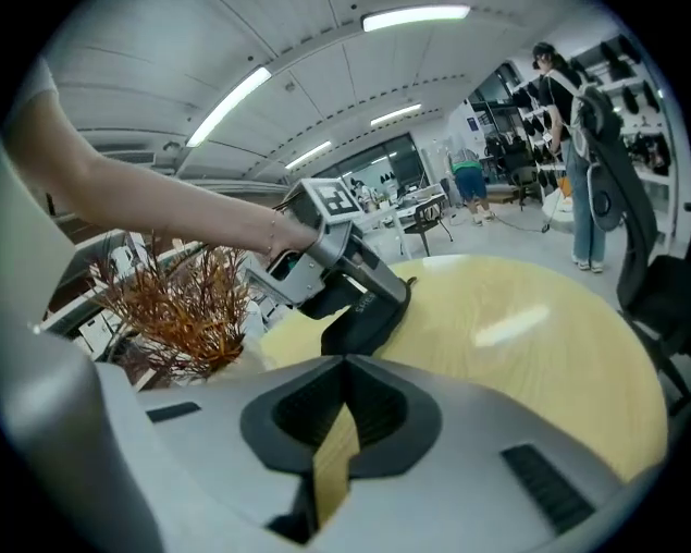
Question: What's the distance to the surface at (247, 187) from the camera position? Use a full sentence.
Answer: In this image, the depth of the surface at (247, 187) is roughly 3.27 m.

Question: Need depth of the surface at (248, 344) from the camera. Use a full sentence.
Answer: The image puts the surface at (248, 344) at a depth of 0.18 m.

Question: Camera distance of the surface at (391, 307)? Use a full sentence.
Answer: Relative to the camera, the surface at (391, 307) sits at a depth of 0.20 m.

